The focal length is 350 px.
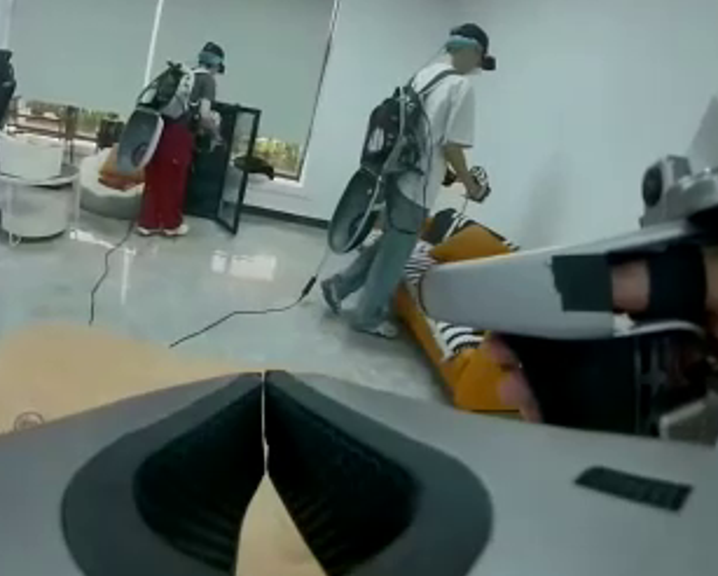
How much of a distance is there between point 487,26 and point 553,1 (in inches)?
29.68

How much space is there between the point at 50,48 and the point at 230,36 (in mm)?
1963

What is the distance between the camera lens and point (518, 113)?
2238 mm

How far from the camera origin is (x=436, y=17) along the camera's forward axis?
3.023 m

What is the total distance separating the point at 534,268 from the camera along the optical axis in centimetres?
12.5

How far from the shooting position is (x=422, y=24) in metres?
3.025

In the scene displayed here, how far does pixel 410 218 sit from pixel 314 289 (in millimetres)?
892

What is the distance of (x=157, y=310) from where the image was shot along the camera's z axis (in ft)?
5.198

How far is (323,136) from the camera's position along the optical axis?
10.882 ft

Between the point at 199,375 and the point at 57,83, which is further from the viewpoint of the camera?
the point at 57,83

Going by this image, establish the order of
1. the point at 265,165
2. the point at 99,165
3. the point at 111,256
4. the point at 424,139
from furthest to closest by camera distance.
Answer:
the point at 265,165 → the point at 99,165 → the point at 111,256 → the point at 424,139

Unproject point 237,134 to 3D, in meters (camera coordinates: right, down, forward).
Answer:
(-0.992, -1.281, 2.632)

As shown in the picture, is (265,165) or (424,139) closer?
(424,139)

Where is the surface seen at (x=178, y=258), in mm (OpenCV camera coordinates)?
(-1170, -159, 2109)

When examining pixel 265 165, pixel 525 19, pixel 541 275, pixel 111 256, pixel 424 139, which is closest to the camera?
pixel 541 275

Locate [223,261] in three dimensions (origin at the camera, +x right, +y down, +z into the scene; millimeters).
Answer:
(-926, -166, 2307)

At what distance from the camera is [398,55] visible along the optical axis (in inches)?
122.68

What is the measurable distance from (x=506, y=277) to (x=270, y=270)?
237.0cm

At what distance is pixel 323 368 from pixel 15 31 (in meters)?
4.366

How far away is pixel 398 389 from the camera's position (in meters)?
1.717

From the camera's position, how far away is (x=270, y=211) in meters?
3.444

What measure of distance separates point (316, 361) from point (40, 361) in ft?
4.084

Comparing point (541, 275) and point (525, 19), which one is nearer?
point (541, 275)
